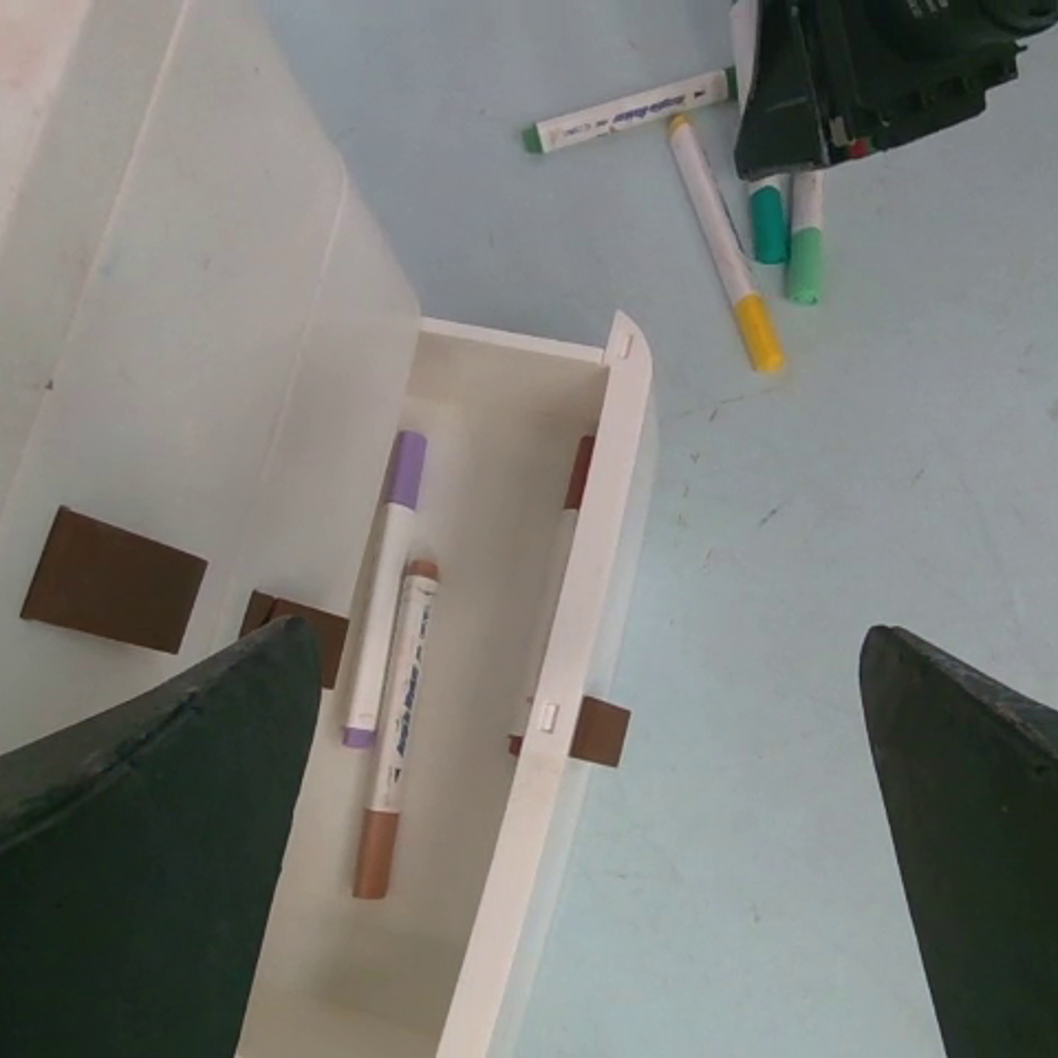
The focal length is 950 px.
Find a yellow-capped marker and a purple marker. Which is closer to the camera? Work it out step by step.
Yellow-capped marker: pixel (702, 188), depth ≈ 40.2 cm
Purple marker: pixel (384, 600), depth ≈ 35.8 cm
Compare the depths: 35.8 < 40.2
Answer: purple marker
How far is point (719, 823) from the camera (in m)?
0.34
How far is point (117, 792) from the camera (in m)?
0.09
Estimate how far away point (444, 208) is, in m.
0.42
